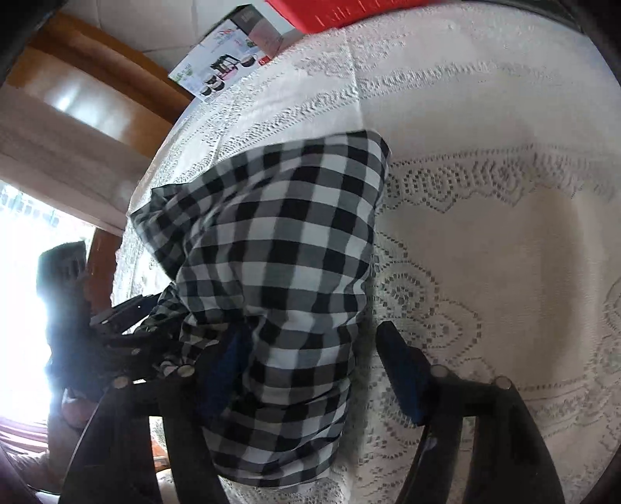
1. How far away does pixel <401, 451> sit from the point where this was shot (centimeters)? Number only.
9.2
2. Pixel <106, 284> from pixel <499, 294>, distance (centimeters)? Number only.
154.9
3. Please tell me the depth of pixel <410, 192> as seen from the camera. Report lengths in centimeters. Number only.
12.9
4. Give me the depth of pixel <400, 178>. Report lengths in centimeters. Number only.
13.4
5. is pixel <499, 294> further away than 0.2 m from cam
no
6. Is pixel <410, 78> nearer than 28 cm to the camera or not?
yes
